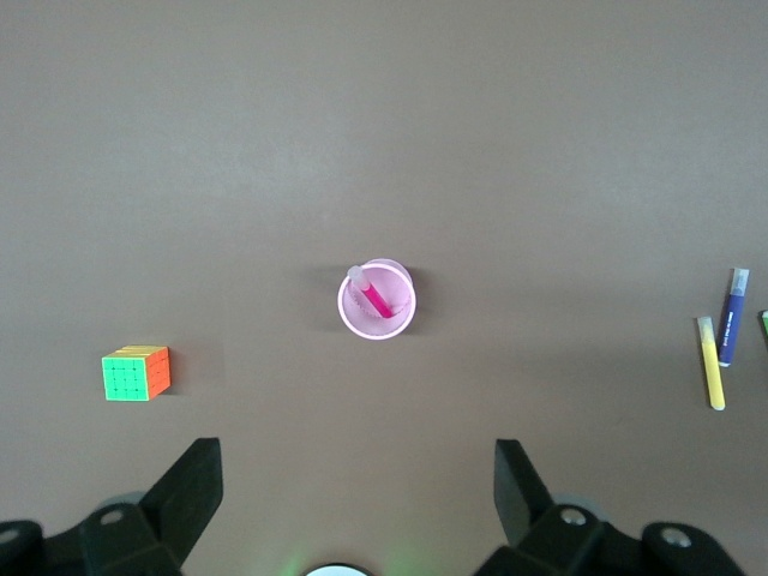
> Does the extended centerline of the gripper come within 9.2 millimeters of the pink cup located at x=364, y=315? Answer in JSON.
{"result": false}
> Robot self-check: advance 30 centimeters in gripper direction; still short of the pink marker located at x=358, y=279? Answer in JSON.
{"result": true}
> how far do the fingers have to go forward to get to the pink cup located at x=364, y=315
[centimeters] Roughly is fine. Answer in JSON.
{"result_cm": 44}
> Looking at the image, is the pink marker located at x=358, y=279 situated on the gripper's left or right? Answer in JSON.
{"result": "left"}
